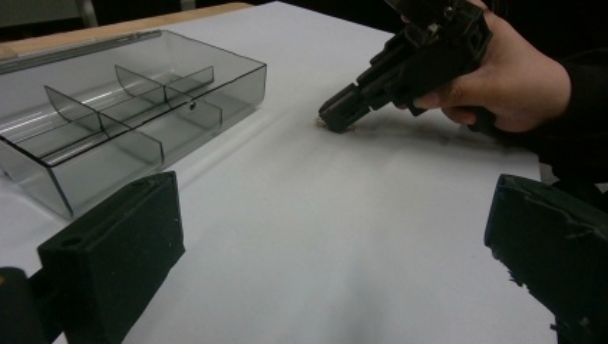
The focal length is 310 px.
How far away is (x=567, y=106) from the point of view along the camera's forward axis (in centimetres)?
25.0

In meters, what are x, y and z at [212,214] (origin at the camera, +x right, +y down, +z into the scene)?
(-0.057, 0.026, 0.196)

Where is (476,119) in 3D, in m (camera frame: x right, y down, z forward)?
(0.150, -0.046, 0.270)

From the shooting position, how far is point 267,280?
0.166 meters

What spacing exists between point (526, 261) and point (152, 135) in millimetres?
194

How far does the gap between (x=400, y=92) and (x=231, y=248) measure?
6.63 inches

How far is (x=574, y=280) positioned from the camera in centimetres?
6.4

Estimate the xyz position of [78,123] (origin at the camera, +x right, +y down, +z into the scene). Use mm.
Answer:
(-171, -37, 233)

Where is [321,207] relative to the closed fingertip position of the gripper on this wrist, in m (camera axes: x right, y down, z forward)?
(0.003, 0.017, 0.101)

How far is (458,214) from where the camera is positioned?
0.229 meters

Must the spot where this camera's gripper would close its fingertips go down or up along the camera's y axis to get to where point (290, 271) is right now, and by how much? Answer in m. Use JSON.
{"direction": "down", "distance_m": 0.047}

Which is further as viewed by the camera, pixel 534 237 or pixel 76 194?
pixel 76 194

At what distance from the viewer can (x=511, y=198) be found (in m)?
0.077

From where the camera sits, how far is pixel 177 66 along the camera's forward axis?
0.327 metres

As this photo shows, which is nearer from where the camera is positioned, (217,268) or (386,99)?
(217,268)

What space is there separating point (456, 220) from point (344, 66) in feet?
0.912

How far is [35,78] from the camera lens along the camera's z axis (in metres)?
0.230

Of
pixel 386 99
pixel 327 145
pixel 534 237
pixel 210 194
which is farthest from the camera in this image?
pixel 327 145

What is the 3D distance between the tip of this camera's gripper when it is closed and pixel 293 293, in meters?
0.076

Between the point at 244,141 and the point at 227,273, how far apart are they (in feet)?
0.407

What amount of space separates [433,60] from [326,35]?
352mm

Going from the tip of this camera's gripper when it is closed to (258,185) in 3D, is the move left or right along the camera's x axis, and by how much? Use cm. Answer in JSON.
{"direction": "left", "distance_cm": 4.2}

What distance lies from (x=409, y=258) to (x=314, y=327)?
0.075 m

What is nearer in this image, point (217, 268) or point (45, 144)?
point (217, 268)

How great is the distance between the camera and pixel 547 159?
306 millimetres

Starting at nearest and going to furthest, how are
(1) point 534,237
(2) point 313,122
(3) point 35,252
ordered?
(1) point 534,237 < (3) point 35,252 < (2) point 313,122

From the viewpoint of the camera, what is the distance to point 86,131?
0.231 m
